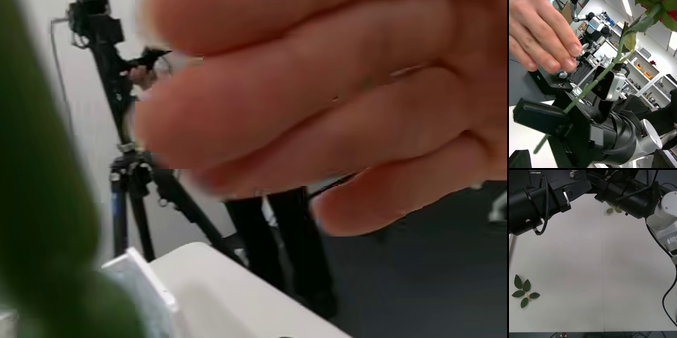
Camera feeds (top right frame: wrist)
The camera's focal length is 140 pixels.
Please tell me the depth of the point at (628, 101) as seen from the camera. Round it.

2.1 meters

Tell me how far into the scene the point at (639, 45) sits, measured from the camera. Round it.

5.7 meters

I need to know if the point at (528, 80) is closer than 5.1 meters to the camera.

Yep

